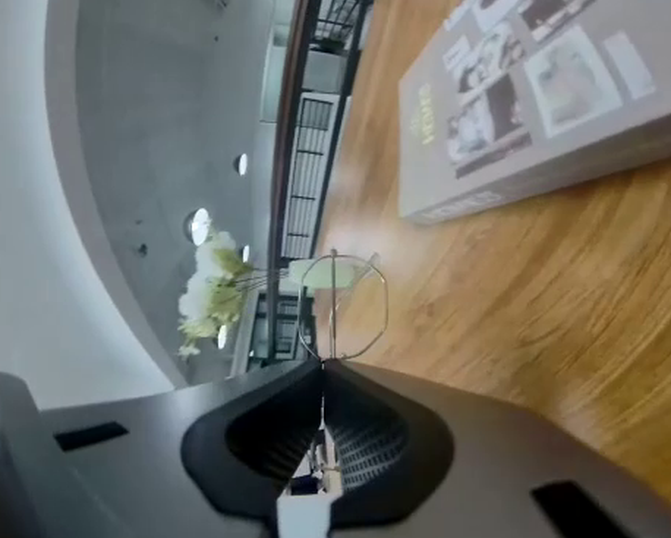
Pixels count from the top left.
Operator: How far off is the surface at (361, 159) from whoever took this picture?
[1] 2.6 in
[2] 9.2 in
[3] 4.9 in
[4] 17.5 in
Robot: [4]
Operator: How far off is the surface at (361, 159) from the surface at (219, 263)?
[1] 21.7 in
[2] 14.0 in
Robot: [2]
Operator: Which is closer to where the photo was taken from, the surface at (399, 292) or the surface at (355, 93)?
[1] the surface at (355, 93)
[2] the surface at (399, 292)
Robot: [2]
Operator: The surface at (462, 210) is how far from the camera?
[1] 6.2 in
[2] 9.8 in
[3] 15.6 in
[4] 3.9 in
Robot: [1]
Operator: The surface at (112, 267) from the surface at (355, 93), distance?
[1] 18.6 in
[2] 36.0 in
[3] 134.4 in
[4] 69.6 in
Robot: [4]
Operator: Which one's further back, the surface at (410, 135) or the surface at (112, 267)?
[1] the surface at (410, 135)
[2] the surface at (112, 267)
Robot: [2]
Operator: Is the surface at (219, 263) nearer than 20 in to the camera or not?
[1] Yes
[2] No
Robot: [1]
